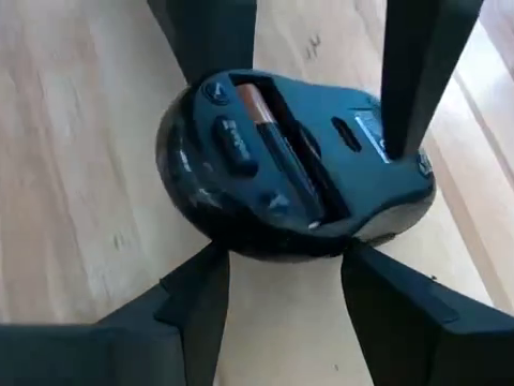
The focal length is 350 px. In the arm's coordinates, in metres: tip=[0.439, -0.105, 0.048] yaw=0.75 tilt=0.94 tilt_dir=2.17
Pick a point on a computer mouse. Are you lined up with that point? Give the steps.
Computer mouse: at (285, 181)
Where the gripper would land if lowered vertically: (287, 257)
Offset right in the picture ≈ -0.009 m
Offset up in the picture ≈ 0.008 m
Picture right, in the arm's axes = (cos(yaw), sin(yaw)) = (cos(0.75), sin(0.75)) = (0.732, 0.682)
Picture up, in the arm's axes = (-sin(yaw), cos(yaw)) = (-0.682, 0.732)
Move = offset right × picture right + offset up × picture up = -0.009 × (0.732, 0.682) + 0.008 × (-0.682, 0.732) = (-0.012, 0.000) m
New position = tip + move = (0.439, -0.105) + (-0.012, 0.000) = (0.427, -0.105) m
Distance to move = √((-0.012)² + 0.000²) = 0.012 m
Lined up (within 0.02 m)? 0.012 < 0.02, so yes
